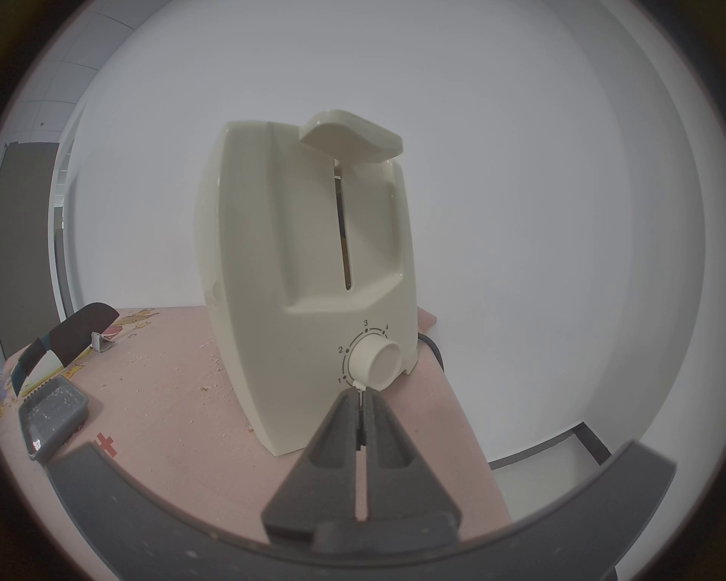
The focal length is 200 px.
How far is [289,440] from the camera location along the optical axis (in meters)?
0.082

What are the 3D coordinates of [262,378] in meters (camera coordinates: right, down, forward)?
(-0.042, 0.037, 0.073)

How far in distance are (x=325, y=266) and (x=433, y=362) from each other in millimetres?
129

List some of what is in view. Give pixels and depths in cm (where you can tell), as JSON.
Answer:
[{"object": "dial", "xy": [375, 361], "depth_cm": 9.2}, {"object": "black cord", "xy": [434, 349]}]

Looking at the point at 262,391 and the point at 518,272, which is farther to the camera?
the point at 518,272

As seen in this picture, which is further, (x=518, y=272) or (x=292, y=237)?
(x=518, y=272)

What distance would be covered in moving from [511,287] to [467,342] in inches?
5.72

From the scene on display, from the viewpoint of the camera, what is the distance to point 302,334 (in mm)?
80

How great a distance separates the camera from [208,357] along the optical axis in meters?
0.175

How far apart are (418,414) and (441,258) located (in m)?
0.291

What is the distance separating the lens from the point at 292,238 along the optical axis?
77 millimetres

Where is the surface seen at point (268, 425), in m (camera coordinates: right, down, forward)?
(-0.044, 0.064, 0.076)

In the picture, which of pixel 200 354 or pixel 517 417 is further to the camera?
pixel 517 417

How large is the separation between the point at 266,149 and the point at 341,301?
7.4 centimetres

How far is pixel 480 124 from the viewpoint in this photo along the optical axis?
270 millimetres

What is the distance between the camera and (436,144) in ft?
0.956

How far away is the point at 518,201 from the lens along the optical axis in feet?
0.978

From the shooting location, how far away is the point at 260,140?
61 mm
